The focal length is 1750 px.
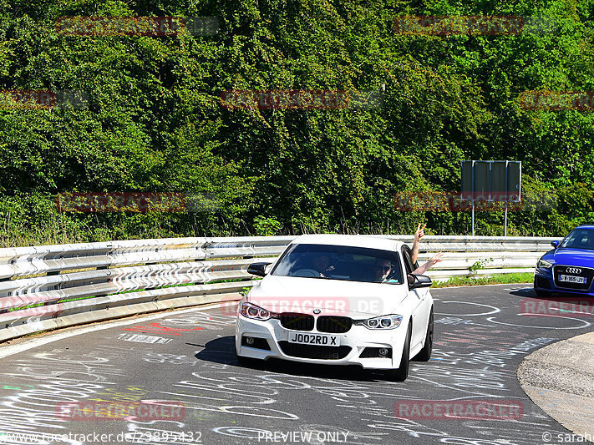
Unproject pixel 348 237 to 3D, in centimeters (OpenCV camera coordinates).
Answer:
(62, 18, 2104)

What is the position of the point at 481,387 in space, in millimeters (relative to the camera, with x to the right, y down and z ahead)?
(1823, 1633, 17290)

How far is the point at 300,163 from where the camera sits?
73.1 metres

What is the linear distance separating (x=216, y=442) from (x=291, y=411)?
7.37ft

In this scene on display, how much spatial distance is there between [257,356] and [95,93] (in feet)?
156

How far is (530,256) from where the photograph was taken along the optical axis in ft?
178

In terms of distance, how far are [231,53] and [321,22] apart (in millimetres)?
8483

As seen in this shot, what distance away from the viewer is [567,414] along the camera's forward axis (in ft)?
50.1

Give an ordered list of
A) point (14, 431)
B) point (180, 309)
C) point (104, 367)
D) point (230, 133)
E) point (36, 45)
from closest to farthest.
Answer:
point (14, 431)
point (104, 367)
point (180, 309)
point (36, 45)
point (230, 133)

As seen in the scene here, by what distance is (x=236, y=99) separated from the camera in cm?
6976

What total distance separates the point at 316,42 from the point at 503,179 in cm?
2218

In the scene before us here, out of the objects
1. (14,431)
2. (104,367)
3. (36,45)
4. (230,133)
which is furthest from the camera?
(230,133)

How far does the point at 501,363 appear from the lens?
2071 cm

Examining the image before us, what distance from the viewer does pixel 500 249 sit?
51.1m

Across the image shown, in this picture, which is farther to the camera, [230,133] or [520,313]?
[230,133]

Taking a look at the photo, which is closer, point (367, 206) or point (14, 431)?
point (14, 431)

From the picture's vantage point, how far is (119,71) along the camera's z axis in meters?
67.7

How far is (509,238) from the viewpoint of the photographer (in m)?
52.4

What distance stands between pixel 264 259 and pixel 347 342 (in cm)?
1683

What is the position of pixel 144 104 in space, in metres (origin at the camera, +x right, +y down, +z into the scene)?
(-6.03, -4.67, 69.52)

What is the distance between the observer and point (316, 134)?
239 feet

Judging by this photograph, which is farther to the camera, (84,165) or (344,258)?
(84,165)

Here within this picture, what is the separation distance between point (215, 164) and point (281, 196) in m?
7.21
